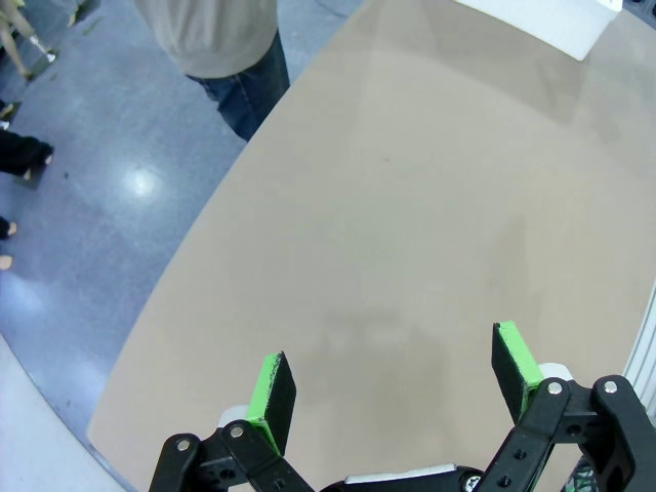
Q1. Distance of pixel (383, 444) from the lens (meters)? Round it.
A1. 0.39 meters

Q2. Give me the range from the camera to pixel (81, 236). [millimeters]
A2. 1604 millimeters

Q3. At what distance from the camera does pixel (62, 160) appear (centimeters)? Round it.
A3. 175 centimeters

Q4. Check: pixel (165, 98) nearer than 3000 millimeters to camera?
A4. yes

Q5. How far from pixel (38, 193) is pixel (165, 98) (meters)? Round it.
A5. 1.00 meters

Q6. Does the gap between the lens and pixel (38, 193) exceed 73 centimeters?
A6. yes

